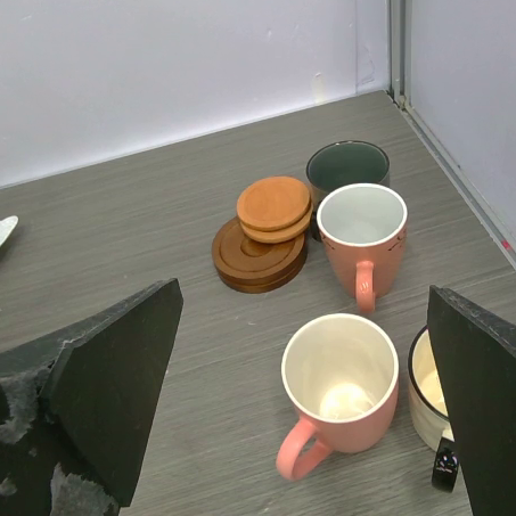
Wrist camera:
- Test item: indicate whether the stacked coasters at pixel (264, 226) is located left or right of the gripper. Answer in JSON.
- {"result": "left"}
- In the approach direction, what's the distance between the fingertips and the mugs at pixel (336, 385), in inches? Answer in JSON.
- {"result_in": 2.6}
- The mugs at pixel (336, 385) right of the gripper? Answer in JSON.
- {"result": true}
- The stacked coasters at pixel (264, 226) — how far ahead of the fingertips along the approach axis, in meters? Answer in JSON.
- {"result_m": 0.255}
